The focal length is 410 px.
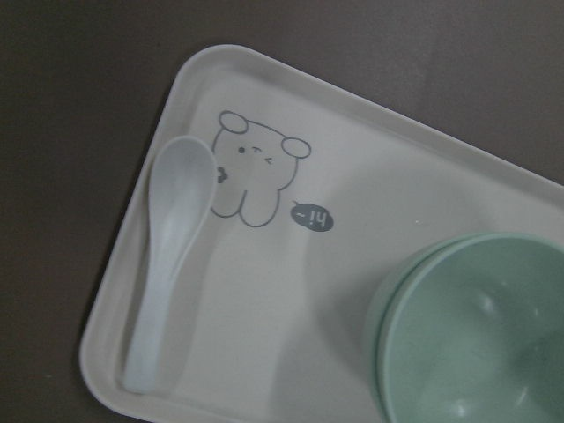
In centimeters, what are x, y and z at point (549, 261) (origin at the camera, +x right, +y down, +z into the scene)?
(14.8, 2.6, 22.7)

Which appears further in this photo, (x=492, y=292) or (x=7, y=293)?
(x=492, y=292)

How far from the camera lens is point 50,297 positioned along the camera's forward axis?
0.748 feet

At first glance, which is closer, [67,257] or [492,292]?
[67,257]

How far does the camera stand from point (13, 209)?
226 millimetres

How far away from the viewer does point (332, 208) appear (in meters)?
0.258

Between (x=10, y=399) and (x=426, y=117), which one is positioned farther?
(x=426, y=117)

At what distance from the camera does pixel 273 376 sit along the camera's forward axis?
0.249 metres

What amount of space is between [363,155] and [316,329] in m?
0.113

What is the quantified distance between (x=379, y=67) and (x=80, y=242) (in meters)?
0.212

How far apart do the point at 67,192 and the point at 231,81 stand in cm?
11.4

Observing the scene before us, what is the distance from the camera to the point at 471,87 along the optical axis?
0.279 m

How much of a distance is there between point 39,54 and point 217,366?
206 millimetres

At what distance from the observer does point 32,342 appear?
22.6 cm

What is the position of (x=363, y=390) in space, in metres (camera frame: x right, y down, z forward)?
(0.051, 0.112, 0.260)

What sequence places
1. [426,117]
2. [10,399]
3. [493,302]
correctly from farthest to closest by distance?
[426,117] → [493,302] → [10,399]

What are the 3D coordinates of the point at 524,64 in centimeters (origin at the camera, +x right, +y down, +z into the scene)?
(17.0, -10.5, 28.7)

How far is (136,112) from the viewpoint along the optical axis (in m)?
0.239

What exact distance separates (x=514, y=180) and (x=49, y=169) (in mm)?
293

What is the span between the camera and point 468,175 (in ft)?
0.905

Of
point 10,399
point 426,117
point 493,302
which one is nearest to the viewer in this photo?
point 10,399

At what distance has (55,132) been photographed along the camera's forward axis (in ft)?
0.756

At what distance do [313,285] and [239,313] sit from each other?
1.90 inches
